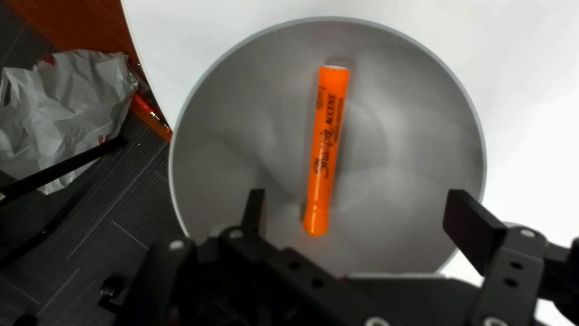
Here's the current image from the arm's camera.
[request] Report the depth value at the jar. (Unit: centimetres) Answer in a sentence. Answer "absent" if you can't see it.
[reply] absent
[request] Point to the white plastic bag, then give the depth in centimetres. Answer "absent" if you can't see it.
[reply] (x=68, y=108), 75.5 cm
[request] Find an orange marker and give the pixel. Answer "absent" if you can't see it.
[reply] (x=327, y=149)
[request] Locate the silver-grey bowl and estimate the distance from the camera (centimetres). Answer "absent" if you can't see it.
[reply] (x=407, y=135), 22.2 cm
